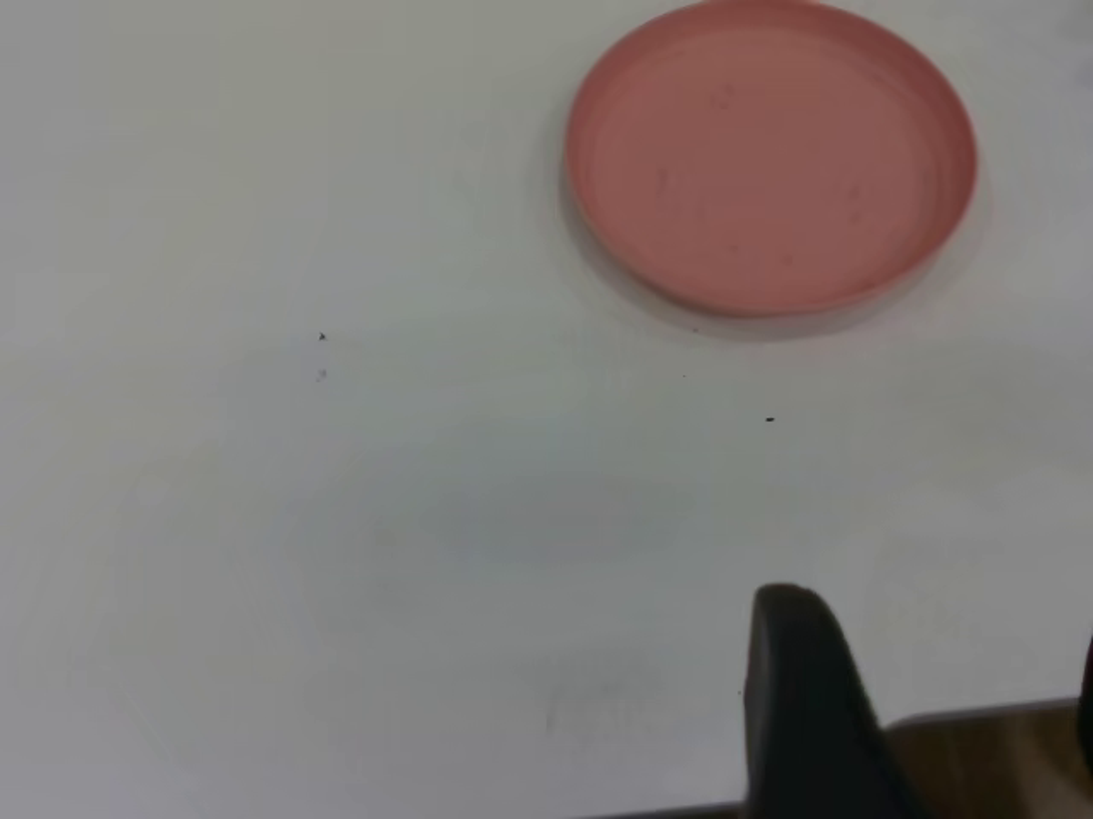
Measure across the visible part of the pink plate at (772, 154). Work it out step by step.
Actual size ≈ 20.1 cm
Opposite edges: (566, 157), (976, 157)
Size in the image = 976 - 566 = 410 px
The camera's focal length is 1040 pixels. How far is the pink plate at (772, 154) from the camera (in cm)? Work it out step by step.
Distance = focal length × actual size / size in the image = 1040 × 20.1 / 410 = 51.0 cm
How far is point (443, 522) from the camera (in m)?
0.46
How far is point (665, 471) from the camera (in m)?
0.46
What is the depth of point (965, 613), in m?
0.43
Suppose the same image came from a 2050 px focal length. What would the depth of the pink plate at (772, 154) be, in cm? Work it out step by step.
Distance = focal length × actual size / size in the image = 2050 × 20.1 / 410 = 100.5 cm
